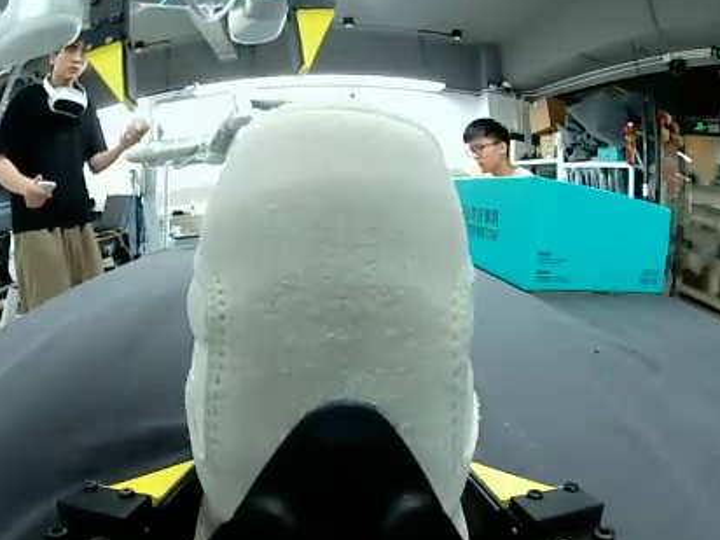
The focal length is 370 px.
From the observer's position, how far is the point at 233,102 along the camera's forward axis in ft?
4.77

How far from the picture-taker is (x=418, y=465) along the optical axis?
67 mm

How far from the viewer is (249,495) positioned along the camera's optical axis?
2.42 inches

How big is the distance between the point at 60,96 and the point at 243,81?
3948 mm

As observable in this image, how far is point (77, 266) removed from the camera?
3.756ft

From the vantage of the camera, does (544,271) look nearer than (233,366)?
No

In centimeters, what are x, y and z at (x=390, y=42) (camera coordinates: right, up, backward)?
(47.8, 324.5, -447.8)

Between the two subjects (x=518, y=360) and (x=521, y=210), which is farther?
(x=521, y=210)

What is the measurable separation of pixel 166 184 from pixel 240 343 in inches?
88.58

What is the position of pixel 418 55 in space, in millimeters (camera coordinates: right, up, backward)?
(864, 3102, -4565)

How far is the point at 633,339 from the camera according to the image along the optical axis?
26.8cm

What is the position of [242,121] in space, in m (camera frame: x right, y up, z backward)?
(-0.483, 0.654, -1.430)

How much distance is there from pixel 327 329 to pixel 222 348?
0.02 m

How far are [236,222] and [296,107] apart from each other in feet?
0.11

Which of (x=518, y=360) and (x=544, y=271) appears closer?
(x=518, y=360)

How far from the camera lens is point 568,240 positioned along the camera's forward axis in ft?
1.35

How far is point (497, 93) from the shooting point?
15.749 ft

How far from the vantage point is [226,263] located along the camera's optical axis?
0.07 m

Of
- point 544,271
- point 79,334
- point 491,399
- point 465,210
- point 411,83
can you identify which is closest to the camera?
point 491,399

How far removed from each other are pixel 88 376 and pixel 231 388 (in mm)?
204

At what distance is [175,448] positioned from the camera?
13.4 centimetres

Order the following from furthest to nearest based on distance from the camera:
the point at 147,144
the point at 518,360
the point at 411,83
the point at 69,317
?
1. the point at 411,83
2. the point at 147,144
3. the point at 69,317
4. the point at 518,360

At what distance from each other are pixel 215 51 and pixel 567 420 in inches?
206.58
